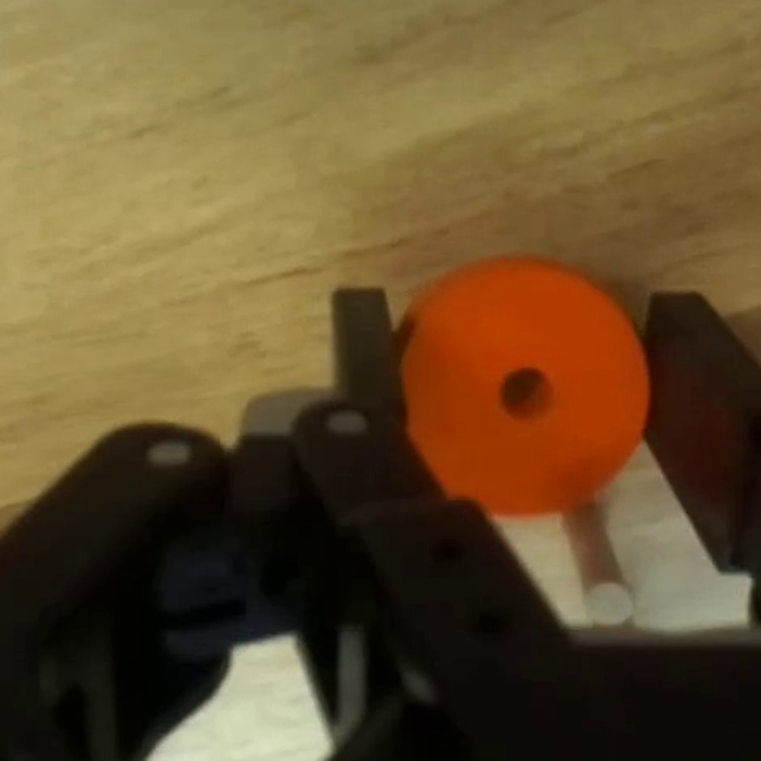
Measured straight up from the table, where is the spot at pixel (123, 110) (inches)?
Its height is 0.0in.
